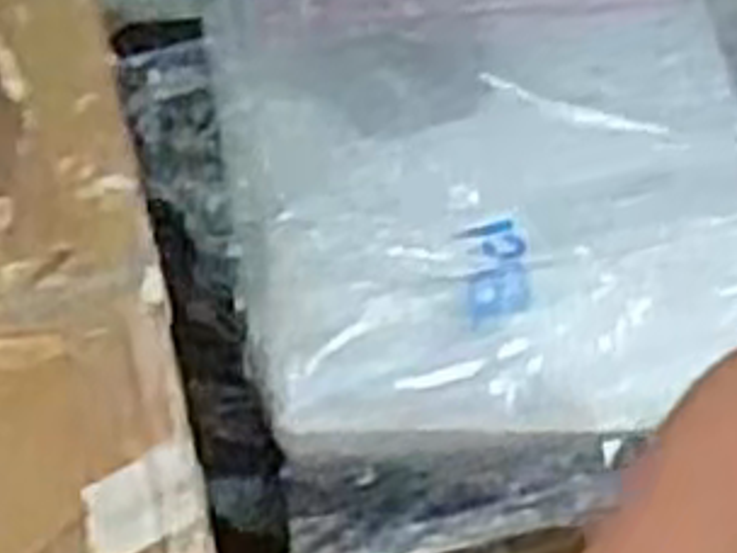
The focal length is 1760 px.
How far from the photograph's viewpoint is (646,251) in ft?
3.28

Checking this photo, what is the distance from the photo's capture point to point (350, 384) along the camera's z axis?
934 millimetres

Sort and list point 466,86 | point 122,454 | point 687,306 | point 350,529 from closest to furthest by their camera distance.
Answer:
point 122,454 → point 350,529 → point 687,306 → point 466,86

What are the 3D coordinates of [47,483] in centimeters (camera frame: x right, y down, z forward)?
(-7.8, 5.1, 43.4)

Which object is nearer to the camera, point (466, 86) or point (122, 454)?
point (122, 454)

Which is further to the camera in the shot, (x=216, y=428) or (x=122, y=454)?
(x=216, y=428)

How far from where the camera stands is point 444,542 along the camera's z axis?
896 millimetres

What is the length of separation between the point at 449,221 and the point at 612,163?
0.11 meters

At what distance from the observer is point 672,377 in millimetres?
954

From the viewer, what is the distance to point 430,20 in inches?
44.82

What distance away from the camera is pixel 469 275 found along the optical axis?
0.98 meters

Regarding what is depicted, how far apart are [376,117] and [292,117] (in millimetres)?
54

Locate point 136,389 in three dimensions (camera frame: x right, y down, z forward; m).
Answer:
(-0.059, 0.029, 0.455)

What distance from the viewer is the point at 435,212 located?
1.00 m

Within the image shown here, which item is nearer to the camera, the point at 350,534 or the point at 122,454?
the point at 122,454

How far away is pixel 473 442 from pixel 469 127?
0.23m

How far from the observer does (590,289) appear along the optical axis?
98.4 cm

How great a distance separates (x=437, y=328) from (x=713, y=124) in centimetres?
22.7

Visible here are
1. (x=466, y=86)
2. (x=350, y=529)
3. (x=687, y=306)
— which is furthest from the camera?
(x=466, y=86)

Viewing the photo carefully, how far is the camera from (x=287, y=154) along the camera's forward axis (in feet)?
3.34

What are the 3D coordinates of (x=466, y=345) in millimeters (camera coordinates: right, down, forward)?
(53, 38, 958)

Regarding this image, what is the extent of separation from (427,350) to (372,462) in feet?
0.26

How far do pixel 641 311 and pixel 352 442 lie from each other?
0.603 ft
